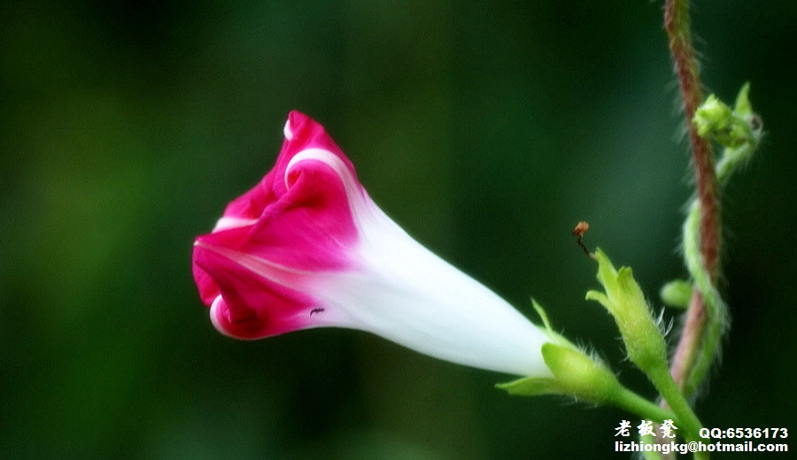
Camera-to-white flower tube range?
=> 193 mm
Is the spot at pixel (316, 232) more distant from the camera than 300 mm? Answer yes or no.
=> no
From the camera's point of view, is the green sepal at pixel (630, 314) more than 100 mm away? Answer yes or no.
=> yes
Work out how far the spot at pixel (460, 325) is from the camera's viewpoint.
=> 193 mm
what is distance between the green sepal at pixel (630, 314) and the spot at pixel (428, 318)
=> 26 mm
